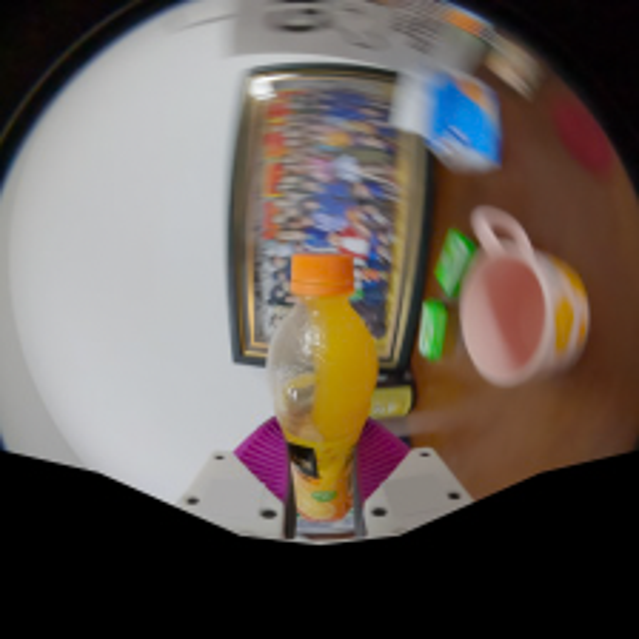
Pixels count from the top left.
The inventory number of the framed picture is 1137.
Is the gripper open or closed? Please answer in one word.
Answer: Closed
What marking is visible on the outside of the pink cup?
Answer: Yellow-orange shapes
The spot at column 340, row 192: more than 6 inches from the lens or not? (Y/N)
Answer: Y.
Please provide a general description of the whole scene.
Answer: A gripper with purple ridged fingers holds a clear bottle of orange-yellow drink with an orange cap. Behind it are a framed picture that appears to show a group of people and a plain white surface. A pink cup, two small green items and a blue and white package rest on a brown surface.
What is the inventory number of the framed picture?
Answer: 1137
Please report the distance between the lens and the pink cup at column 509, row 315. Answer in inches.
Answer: 7.0 inches.
